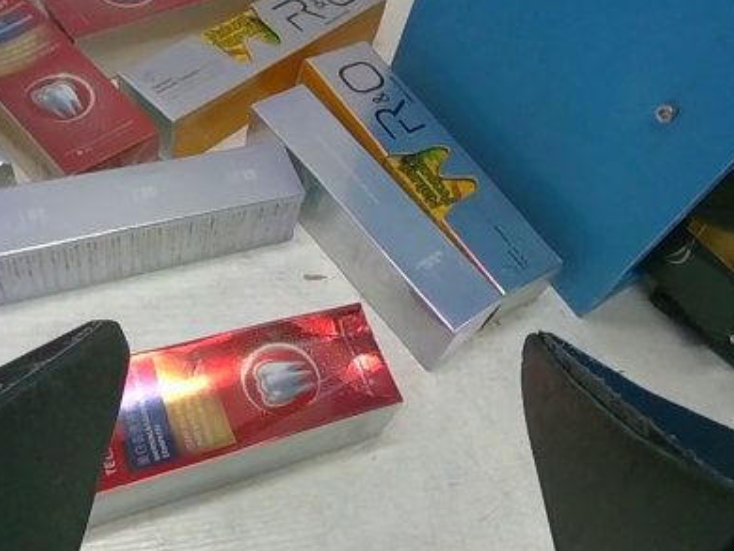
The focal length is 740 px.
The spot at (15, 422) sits 10.2cm from the camera.
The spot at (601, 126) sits 36.6cm from the camera.
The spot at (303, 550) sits 32.6cm from the camera.
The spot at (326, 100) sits 43.2cm from the camera.
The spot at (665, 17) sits 31.7cm from the camera.
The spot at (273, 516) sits 33.0cm from the camera.
